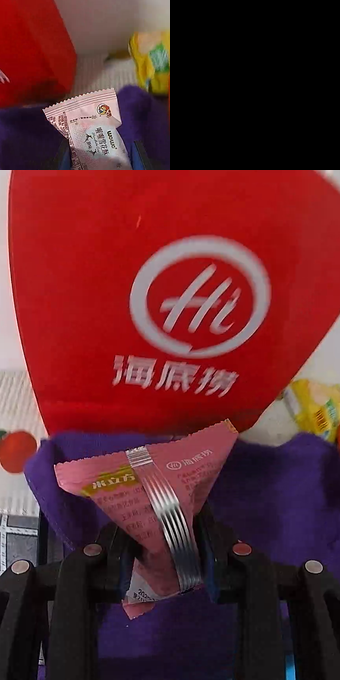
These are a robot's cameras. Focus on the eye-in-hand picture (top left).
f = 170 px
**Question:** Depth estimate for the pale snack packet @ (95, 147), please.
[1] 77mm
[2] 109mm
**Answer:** 2

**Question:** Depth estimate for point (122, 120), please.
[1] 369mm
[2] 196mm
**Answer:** 2

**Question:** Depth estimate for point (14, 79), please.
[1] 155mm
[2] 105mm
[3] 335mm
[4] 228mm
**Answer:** 4

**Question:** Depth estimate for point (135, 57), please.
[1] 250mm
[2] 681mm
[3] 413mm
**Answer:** 1

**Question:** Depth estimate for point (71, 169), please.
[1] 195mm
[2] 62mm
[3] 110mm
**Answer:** 3

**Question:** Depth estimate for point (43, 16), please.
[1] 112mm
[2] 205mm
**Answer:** 2

